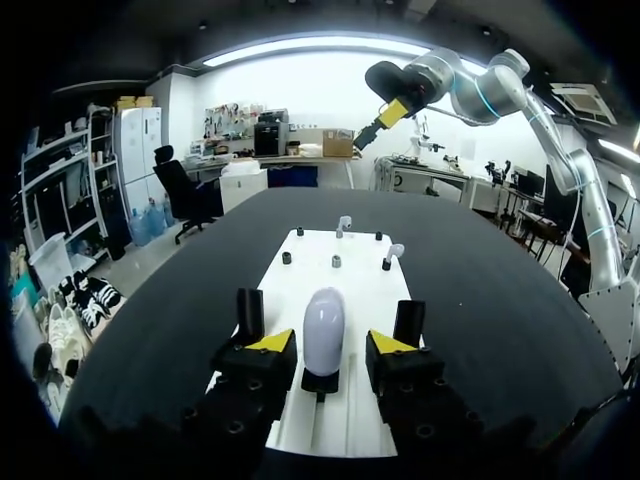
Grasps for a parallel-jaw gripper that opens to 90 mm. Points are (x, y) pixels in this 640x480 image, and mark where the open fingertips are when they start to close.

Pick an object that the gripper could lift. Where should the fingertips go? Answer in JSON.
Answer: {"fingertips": [[375, 265], [407, 264]]}

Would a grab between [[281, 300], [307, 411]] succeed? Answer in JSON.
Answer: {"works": false, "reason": "slips"}

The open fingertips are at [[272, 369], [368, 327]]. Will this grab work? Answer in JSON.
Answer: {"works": true}

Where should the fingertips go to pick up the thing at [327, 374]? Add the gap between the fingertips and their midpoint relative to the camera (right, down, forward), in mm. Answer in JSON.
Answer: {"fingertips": [[287, 343], [359, 348]], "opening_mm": 44, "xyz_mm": [-7, 58, 120]}

